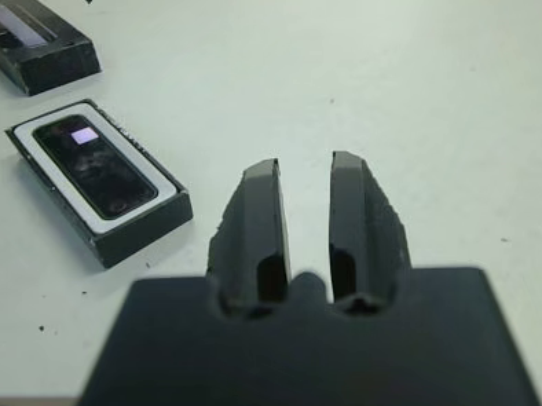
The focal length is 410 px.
Edge to edge, the box seen at (114,236) spans 4.9cm.
In camera coordinates, the box seen at (114,236) has a depth of 18.7cm.
